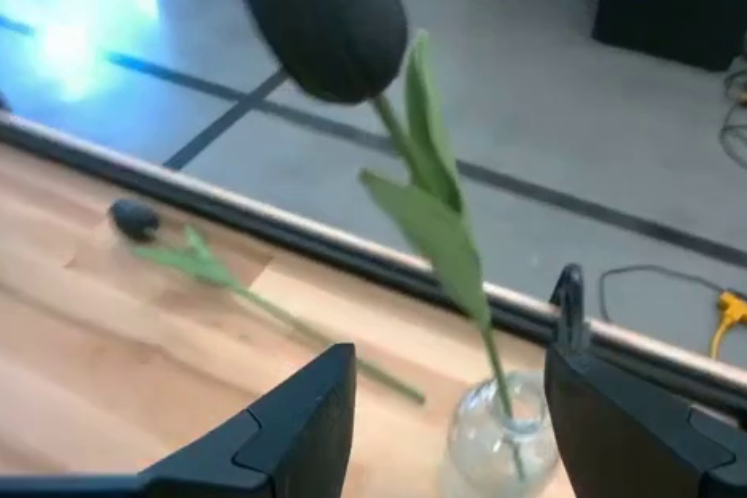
> Do we move right or left to line up with the dark tulip @ column 333, row 53?
Left
> Do we move right or left to line up with the dark bud @ column 136, row 217?
Left
> How far forward must the end effector still travel before its fingertips draw level with the dark tulip @ column 333, row 53 (centimetres)?
Approx. 4.2 cm
